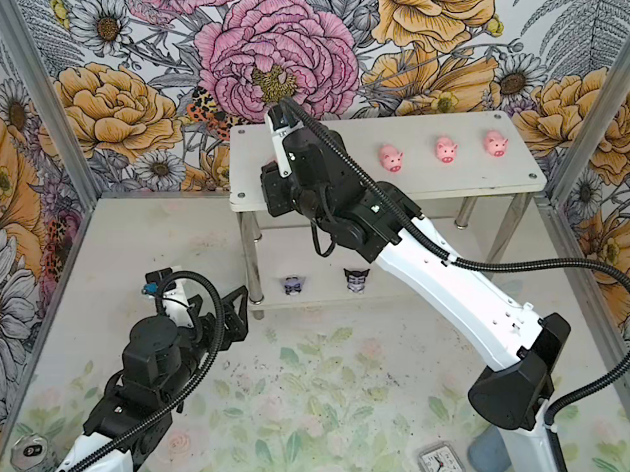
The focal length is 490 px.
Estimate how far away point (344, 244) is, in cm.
55.3
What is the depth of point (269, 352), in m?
0.963
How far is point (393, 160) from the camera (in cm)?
77.1
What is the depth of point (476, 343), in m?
0.531
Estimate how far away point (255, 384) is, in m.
0.914
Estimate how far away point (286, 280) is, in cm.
95.9
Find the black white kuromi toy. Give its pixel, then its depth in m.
(354, 281), 0.938 m
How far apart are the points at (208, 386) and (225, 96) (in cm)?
60.0
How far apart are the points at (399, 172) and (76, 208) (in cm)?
82.9
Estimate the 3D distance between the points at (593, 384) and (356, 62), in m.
0.733
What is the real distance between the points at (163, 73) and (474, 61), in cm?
64.0
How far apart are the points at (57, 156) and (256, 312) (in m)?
0.581
